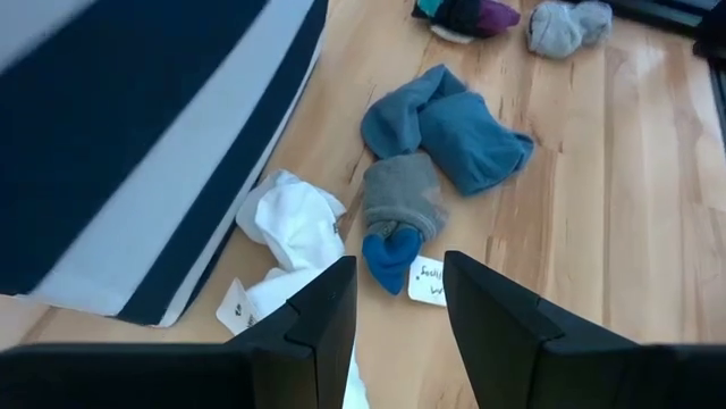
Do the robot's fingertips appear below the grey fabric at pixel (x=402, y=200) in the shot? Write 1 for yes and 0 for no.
1

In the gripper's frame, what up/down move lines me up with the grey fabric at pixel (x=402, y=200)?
down: 0.044 m

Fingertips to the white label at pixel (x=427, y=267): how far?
0.217 m

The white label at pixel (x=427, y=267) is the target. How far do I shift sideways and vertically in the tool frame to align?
right: 0.042 m, then down: 0.102 m

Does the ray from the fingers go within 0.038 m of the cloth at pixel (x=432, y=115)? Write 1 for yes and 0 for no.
0

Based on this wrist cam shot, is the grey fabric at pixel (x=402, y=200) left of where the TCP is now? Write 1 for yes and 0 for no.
0

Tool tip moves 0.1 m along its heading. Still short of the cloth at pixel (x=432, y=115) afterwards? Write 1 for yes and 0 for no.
1

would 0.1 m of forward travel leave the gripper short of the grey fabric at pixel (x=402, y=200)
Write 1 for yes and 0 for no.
1

